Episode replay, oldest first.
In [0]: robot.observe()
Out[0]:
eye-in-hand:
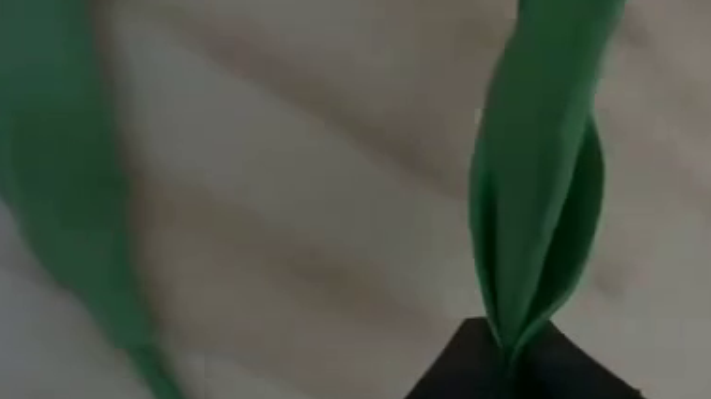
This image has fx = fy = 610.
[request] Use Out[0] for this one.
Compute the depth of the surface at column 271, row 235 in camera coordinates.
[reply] 11.8 cm.
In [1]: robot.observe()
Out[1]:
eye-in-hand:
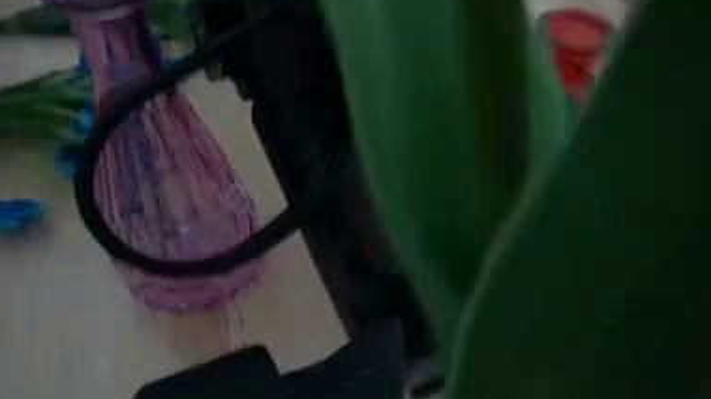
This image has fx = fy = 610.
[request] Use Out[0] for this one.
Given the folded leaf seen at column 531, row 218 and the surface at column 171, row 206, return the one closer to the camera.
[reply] The folded leaf seen at column 531, row 218.
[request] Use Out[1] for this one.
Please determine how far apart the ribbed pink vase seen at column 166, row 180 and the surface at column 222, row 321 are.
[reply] 7.2 cm.
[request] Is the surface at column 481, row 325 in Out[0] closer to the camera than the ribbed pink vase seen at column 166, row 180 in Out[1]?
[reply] Yes.
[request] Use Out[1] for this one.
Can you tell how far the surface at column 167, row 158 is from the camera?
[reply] 25.6 cm.
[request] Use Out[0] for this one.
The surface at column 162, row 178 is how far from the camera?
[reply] 11.5 cm.
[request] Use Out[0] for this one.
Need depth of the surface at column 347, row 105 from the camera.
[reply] 11.7 cm.
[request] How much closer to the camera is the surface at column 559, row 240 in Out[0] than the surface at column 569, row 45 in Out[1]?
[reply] 16.7 cm.
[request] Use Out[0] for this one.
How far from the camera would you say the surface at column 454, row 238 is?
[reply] 12.2 cm.
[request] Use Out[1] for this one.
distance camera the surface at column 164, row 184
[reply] 26.0 cm.
